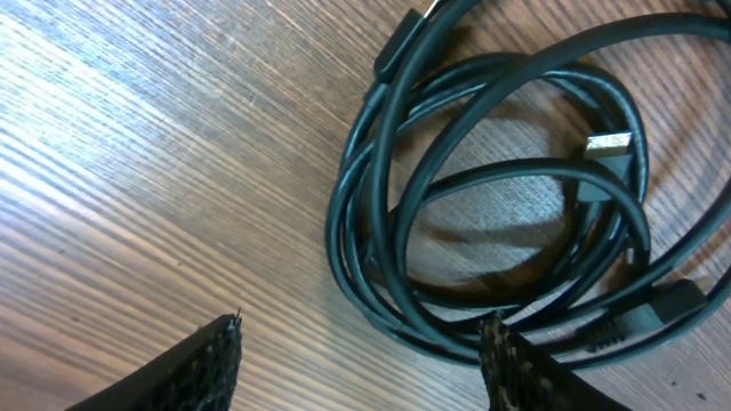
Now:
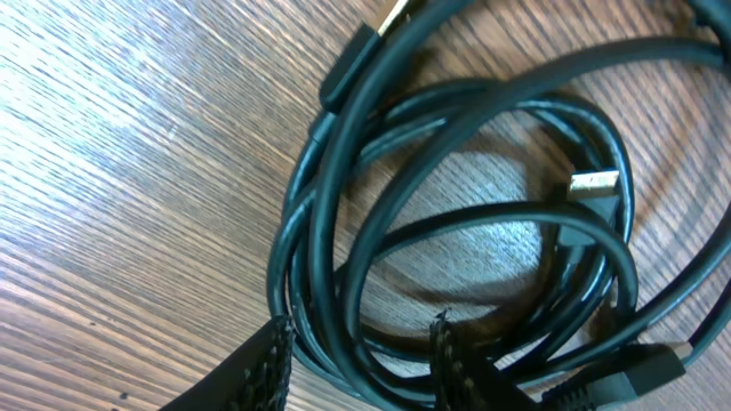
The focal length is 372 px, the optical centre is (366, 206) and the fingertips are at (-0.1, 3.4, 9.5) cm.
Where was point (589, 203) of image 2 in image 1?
[604, 161]
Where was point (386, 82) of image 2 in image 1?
[428, 57]
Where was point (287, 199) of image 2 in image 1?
[343, 159]
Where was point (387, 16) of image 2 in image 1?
[432, 3]
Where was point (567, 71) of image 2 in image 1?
[585, 45]
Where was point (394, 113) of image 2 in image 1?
[434, 84]
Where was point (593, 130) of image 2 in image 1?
[609, 97]
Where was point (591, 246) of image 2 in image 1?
[607, 201]
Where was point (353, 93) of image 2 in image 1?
[402, 66]
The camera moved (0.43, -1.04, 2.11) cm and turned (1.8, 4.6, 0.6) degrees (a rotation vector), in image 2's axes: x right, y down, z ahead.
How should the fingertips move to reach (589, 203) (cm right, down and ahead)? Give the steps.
Match in image 1: (604, 161)
Lens distortion: small
Without the rotation = (604, 161) rotated by (-1.8, -4.6, -0.6) degrees = (563, 172)
Disparity in y = 172 − 203 = -31 px
Pixels from centre = 172 − 206 = -34 px
Depth = (focal length × move down − pixels from centre × move ahead) / disparity = (372 × (-1.04) − (-34) × 2.11) / (-31) = (-386.88 − (-71.74)) / (-31) = -315.14 / (-31) = 10.2 cm
Right of the camera = (x − centre x) × depth / focal length = (589 − 366) × 10.2 / 372 = 6.1 cm
Down from the camera = (y − centre y) × depth / focal length = (203 − 206) × 10.2 / 372 = -0.1 cm
From the fingertips = (right, down, depth) − fingertips = (6.1, -0.1, 10.2) − (-0.1, 3.4, 9.5) = (6.2, -3.5, 0.7) cm
Between the fingers? no
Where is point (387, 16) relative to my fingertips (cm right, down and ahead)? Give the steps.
Match in image 1: (432, 3)
Lens distortion: small
Without the rotation = (432, 3) rotated by (-1.8, -4.6, -0.6) degrees = (399, 19)
Disparity in x = 399 − 387 = 12 px
Pixels from centre = 399 − 366 = 33 px
Depth = (focal length × move right − pixels from centre × move ahead) / disparity = (372 × 0.43 − 33 × 2.11) / 12 = (159.96 − 69.63) / 12 = 90.33 / 12 = 7.5 cm
Right of the camera = (x − centre x) × depth / focal length = (387 − 366) × 7.5 / 372 = 0.4 cm
Down from the camera = (y − centre y) × depth / focal length = (16 − 206) × 7.5 / 372 = -3.8 cm
From the fingertips = (right, down, depth) − fingertips = (0.4, -3.8, 7.5) − (-0.1, 3.4, 9.5) = (0.5, -7.2, -2.0) cm
Between the fingers? no
